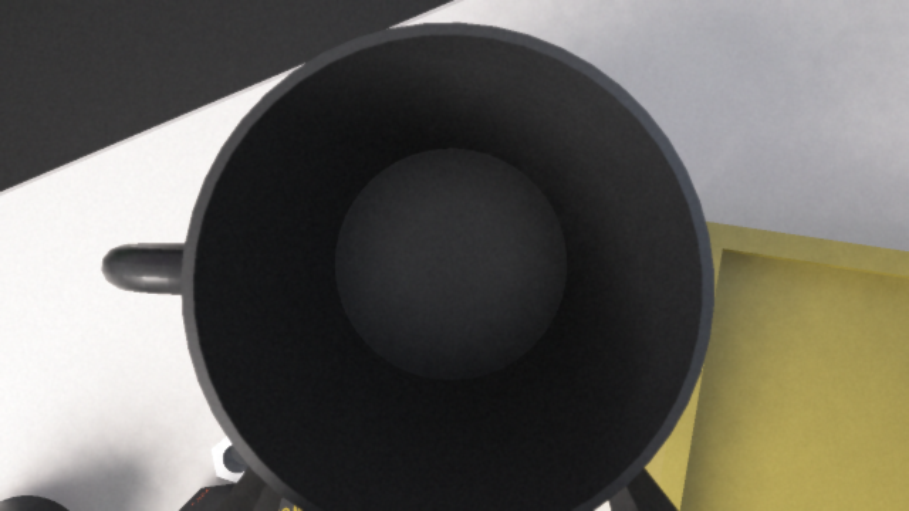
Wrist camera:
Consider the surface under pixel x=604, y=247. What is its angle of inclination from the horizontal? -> 85°
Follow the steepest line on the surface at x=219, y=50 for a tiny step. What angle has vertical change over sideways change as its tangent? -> 0°
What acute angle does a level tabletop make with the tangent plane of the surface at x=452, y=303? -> 0°
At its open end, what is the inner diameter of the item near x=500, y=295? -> 4in
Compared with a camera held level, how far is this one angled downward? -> 88°
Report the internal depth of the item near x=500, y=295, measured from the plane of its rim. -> 4in
